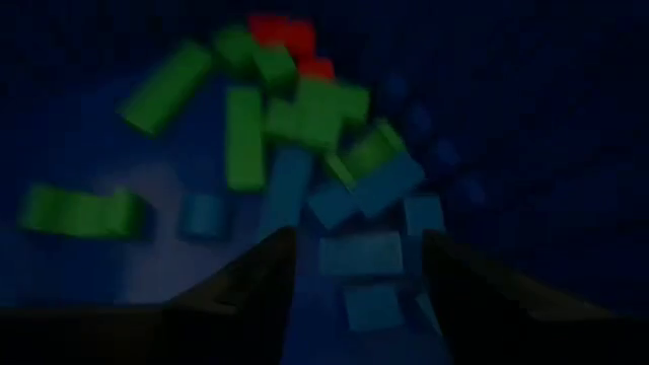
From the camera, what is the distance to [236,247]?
0.24 metres

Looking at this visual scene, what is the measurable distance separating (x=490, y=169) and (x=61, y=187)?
29.3cm

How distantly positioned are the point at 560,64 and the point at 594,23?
0.69 inches

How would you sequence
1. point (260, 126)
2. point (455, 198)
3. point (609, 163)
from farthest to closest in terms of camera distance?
point (260, 126)
point (455, 198)
point (609, 163)

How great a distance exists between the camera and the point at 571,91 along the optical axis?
0.448 feet

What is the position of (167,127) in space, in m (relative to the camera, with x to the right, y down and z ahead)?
(-0.128, -0.046, 0.266)

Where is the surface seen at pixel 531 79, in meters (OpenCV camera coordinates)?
(0.093, -0.047, 0.147)

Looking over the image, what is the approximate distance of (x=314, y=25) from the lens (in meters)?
0.29

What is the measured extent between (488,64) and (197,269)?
220mm

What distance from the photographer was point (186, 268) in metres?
0.23

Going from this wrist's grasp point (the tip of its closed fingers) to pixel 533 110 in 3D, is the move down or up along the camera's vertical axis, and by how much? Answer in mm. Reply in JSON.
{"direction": "up", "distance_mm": 53}

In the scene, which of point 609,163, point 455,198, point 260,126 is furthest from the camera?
point 260,126

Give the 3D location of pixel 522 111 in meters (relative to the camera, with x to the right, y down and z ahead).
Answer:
(0.095, -0.035, 0.157)

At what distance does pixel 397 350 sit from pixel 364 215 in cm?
9.4

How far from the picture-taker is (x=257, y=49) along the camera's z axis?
0.27 metres

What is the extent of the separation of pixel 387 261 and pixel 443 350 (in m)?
0.07

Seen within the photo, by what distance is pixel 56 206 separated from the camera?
0.693ft

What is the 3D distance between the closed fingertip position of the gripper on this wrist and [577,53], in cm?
11.5

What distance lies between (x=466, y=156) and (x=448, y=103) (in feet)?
0.11

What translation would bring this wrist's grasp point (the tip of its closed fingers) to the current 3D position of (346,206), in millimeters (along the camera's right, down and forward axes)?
(4, -2, 125)

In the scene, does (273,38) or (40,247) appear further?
(273,38)

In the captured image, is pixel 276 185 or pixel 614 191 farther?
pixel 276 185

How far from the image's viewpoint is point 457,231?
0.24 meters

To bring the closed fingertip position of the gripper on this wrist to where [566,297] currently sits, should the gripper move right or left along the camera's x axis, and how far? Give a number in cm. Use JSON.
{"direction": "right", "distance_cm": 3.5}

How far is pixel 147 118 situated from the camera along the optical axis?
25.2 cm

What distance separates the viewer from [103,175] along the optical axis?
246 mm

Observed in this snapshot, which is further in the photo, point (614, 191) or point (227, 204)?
point (227, 204)
